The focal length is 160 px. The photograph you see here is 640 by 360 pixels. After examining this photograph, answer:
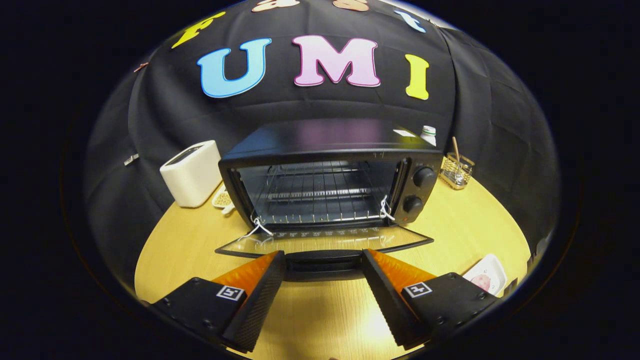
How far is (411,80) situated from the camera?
0.520m

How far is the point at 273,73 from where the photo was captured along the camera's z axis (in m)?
0.448

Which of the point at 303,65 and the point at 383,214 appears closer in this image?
the point at 383,214

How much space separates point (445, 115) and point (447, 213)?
2.423 feet

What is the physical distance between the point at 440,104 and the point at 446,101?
7.0 cm

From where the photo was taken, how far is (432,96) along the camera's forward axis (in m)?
0.576

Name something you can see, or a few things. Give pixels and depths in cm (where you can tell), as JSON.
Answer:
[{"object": "white dish", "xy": [492, 267]}, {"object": "wire rack", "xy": [315, 195]}, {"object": "bench", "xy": [470, 225]}, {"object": "oven", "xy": [330, 175]}, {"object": "white toaster", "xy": [193, 172], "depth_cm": 35.9}, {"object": "small wire holder", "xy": [456, 171]}]

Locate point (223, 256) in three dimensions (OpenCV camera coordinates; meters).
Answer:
(-0.208, 0.165, 0.262)

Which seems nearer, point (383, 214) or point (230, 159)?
point (230, 159)

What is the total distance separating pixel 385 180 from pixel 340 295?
244 millimetres

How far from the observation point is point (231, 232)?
32.0 cm

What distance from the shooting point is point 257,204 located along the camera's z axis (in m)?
0.281

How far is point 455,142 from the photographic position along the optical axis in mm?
415

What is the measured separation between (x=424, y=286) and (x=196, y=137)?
823mm

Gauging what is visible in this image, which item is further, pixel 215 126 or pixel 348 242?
pixel 215 126

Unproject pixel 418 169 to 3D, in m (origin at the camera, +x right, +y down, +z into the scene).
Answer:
(0.139, -0.029, 0.213)

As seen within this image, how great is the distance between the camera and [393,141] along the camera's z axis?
8.74 inches

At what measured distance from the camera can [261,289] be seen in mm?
76
